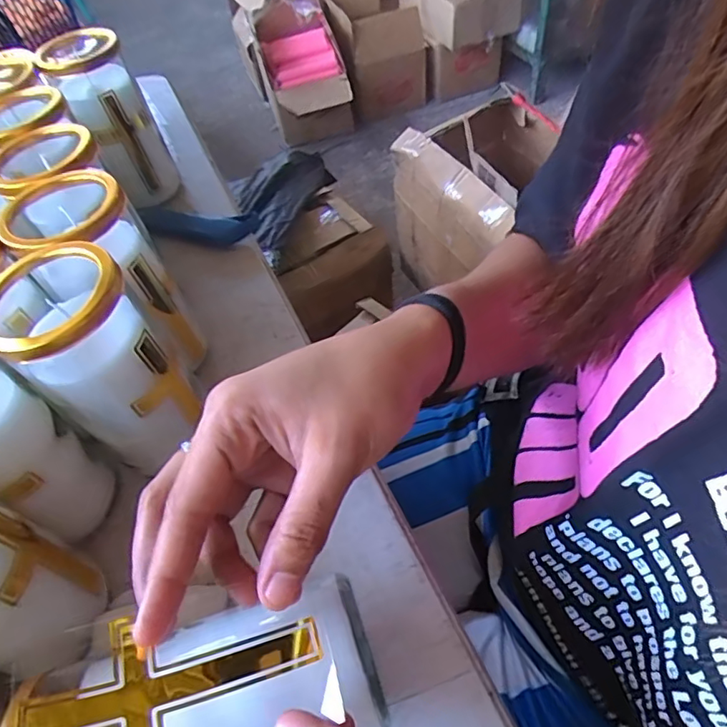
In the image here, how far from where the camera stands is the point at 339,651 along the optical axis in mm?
223

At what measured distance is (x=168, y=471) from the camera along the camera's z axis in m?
0.215

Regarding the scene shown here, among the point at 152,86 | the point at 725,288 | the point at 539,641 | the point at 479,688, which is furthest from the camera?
the point at 152,86

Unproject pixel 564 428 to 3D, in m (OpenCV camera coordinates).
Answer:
(0.134, 0.043, 0.358)

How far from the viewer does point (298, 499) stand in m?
0.198

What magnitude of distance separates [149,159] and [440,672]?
473mm

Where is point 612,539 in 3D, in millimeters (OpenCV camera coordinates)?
(114, 81, 246)

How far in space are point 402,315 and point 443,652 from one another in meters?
0.169

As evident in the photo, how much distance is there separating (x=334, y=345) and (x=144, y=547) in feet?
0.347

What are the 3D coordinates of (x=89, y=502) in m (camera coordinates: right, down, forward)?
(-0.160, 0.081, 0.314)

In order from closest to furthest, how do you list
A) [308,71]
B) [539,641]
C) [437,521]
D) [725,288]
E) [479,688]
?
[725,288], [479,688], [539,641], [437,521], [308,71]

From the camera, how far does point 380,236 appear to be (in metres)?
1.127

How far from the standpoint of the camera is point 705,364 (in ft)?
0.589

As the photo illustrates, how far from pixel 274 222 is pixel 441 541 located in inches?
30.63

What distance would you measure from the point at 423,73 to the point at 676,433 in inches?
84.24

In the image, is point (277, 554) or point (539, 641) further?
point (539, 641)

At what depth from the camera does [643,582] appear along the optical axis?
0.239 metres

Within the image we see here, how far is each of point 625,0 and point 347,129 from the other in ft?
5.861

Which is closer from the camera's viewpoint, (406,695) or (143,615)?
(143,615)

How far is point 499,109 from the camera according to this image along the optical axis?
97.9 centimetres

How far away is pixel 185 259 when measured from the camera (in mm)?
470

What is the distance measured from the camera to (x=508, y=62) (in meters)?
2.015

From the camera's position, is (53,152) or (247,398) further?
(53,152)
